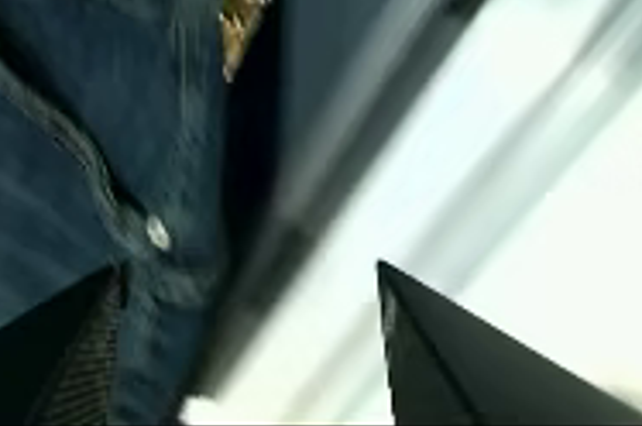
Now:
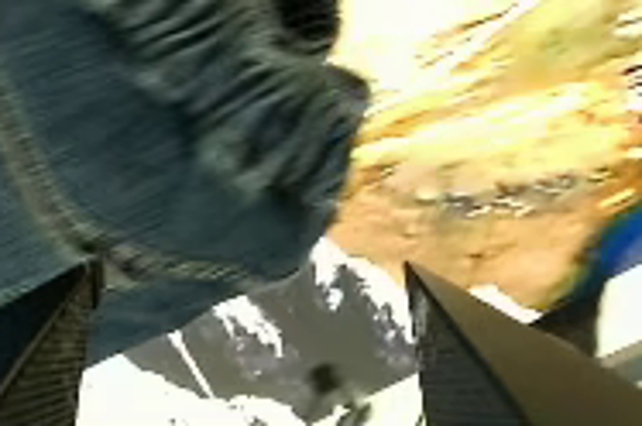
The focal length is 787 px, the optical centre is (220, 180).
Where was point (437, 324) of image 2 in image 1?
on the gripper
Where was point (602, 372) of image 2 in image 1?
on the gripper
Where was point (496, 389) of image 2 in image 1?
on the gripper
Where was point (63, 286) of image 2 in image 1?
on the gripper
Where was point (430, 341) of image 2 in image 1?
on the gripper
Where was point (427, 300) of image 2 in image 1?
on the gripper
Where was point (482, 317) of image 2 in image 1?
on the gripper
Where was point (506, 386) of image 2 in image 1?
on the gripper
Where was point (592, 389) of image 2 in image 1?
on the gripper
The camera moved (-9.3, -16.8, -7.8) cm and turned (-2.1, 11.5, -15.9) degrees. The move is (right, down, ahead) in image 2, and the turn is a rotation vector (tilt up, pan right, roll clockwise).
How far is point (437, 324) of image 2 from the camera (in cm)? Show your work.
Match in image 1: it moves with the camera, so can't triangulate
Estimated depth ≈ 14.3 cm
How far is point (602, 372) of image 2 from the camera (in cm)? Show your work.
Match in image 1: it moves with the camera, so can't triangulate
Estimated depth ≈ 11.5 cm
